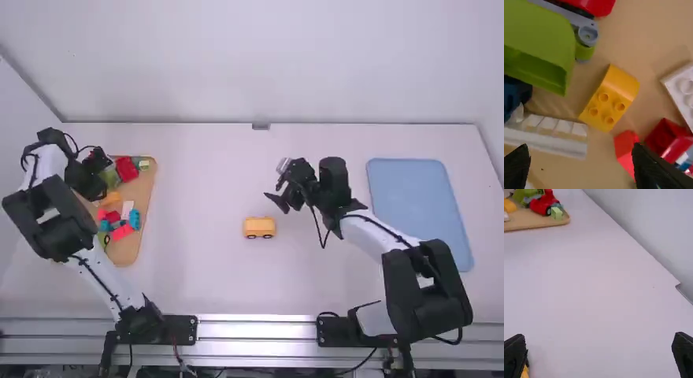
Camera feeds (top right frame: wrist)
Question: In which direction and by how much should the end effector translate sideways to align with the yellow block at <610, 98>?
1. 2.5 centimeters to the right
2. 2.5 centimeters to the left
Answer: 1.

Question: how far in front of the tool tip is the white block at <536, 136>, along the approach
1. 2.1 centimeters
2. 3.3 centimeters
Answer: 2.

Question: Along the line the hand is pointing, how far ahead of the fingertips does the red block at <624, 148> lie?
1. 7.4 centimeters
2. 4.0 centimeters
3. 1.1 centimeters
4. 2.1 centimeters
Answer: 2.

